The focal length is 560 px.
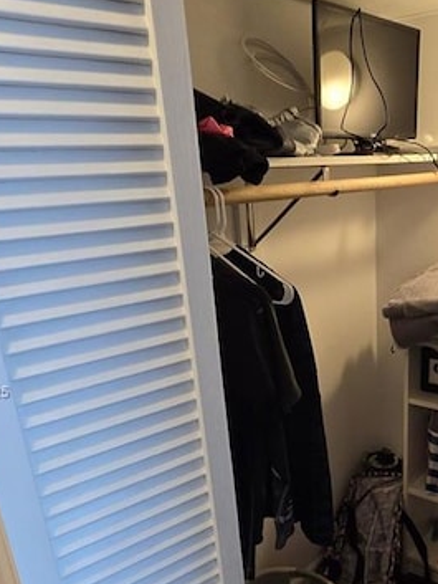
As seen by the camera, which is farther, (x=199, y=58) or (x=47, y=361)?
(x=199, y=58)

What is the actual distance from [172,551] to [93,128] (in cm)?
59

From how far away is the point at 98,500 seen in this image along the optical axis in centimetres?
76

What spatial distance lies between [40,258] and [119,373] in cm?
17

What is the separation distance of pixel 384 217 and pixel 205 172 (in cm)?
127

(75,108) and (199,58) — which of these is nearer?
(75,108)

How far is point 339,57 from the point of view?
176 centimetres

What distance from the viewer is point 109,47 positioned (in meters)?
0.75

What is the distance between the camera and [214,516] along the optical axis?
870 millimetres

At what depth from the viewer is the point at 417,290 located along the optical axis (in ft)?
6.14

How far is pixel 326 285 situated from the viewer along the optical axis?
84.4 inches

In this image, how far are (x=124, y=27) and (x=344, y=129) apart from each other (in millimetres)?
1161

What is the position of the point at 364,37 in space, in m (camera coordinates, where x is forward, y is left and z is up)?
(1.83, -0.46, 0.75)

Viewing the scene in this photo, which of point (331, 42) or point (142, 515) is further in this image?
point (331, 42)

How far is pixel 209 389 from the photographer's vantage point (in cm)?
85

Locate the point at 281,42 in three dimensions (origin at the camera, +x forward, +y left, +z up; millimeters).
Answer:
(1948, -222, 760)

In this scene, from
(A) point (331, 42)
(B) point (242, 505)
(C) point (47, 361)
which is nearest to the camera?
(C) point (47, 361)

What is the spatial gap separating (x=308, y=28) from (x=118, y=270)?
1.57 meters

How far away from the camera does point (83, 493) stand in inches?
29.5

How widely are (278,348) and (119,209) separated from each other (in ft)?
2.11

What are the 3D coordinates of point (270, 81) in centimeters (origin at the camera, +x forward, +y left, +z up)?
(190, -18, 63)

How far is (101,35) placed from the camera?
75 centimetres

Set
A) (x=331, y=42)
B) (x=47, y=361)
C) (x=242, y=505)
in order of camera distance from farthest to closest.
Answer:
(x=331, y=42), (x=242, y=505), (x=47, y=361)
